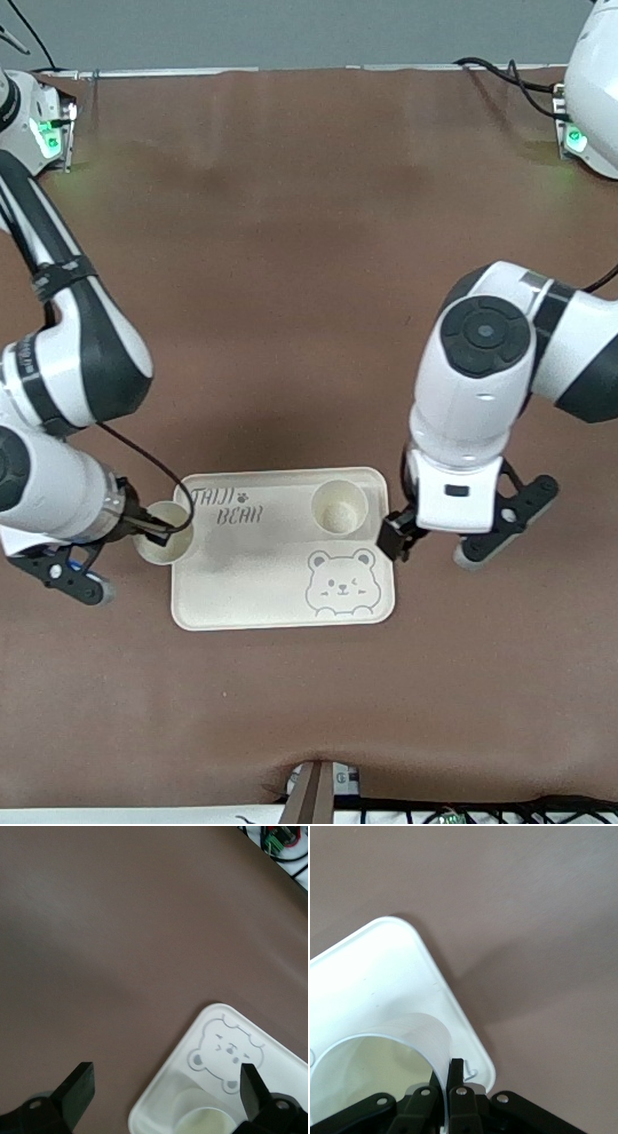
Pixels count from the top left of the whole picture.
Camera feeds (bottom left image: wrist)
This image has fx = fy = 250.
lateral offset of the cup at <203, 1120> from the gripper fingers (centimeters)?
It's 3.8 cm right.
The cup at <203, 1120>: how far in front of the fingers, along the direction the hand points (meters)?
About 0.157 m.
